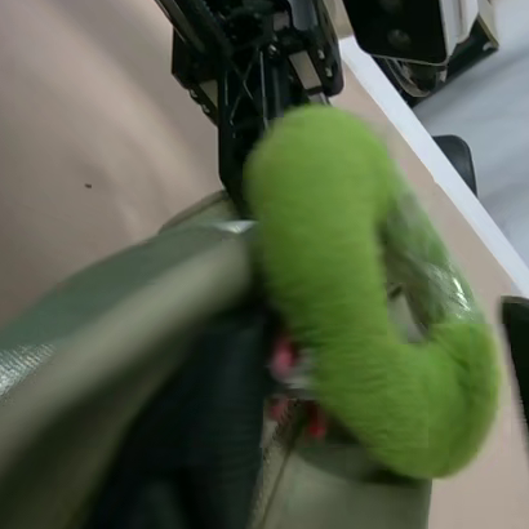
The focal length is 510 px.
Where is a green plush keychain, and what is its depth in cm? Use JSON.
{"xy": [341, 223], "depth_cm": 9.2}
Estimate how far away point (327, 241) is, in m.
0.090
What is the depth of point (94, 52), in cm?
32.6
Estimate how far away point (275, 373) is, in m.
0.091
